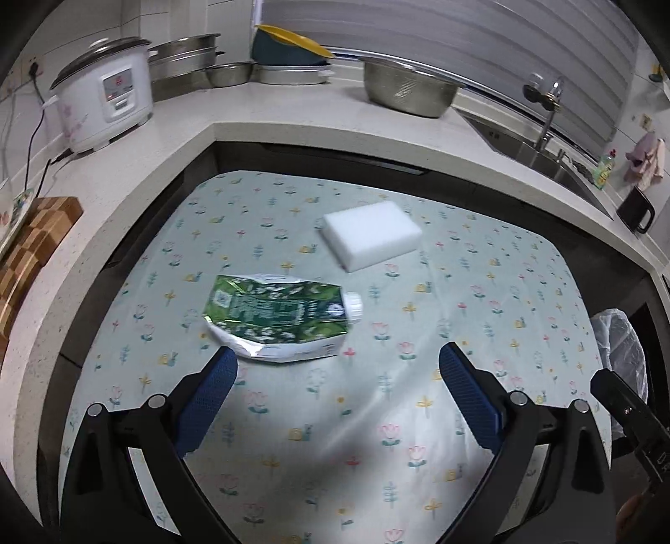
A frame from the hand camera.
### If I'm looking through this camera, how far away is the spot at column 286, row 488?
140 millimetres

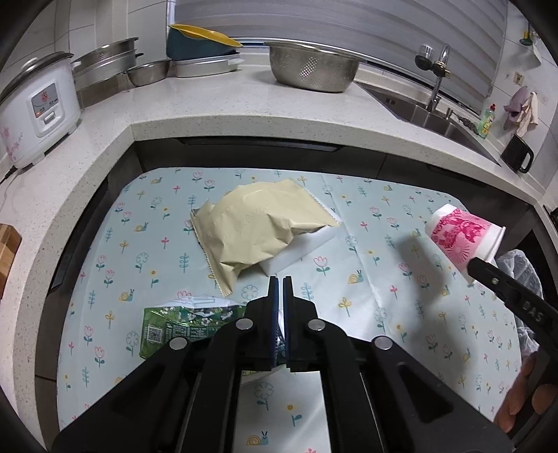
### If I'm looking through this camera, how far away is the spot at column 130, row 160?
326 millimetres

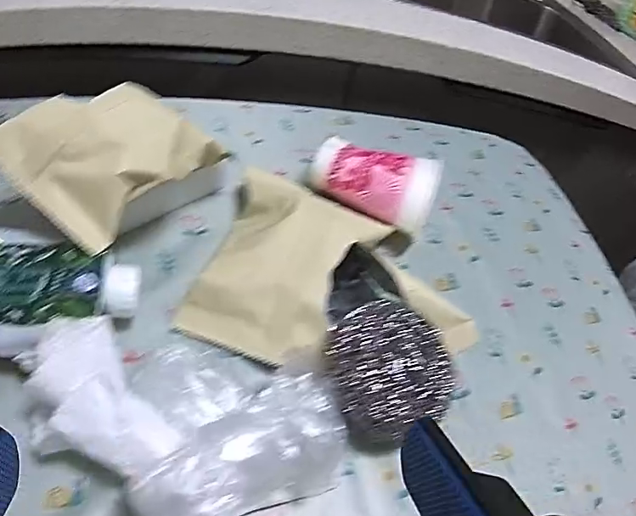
### If I'm looking through this camera, how far away is the spot at column 288, row 8?
481 millimetres

